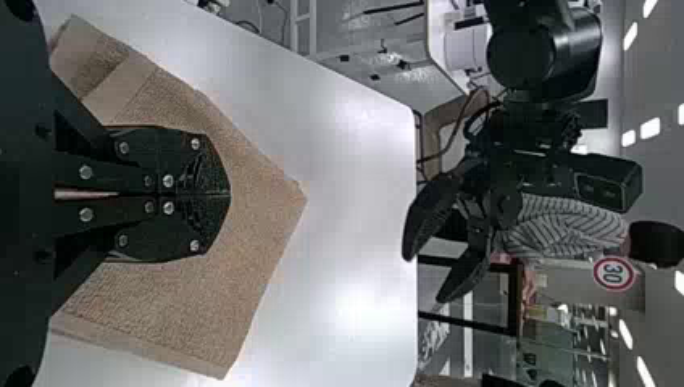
The surface at [73, 83] is how far from the surface at [426, 21]? In feet, please.
3.4 feet
Is the surface at [650, 207] or the surface at [391, 208] the nearer one?
the surface at [391, 208]
Going by depth from the camera, is the surface at [346, 37] the nearer one relative to the surface at [426, 21]?
no
Report the depth difference of the surface at [621, 104] with respect to the surface at [73, 83]. In feet, please.
17.5 feet
What's the camera depth reading for the surface at [633, 134]? In feet, please.
17.4 feet
how far away is the surface at [391, 208] from the surface at [346, 37]
In feet, please.
5.9 feet
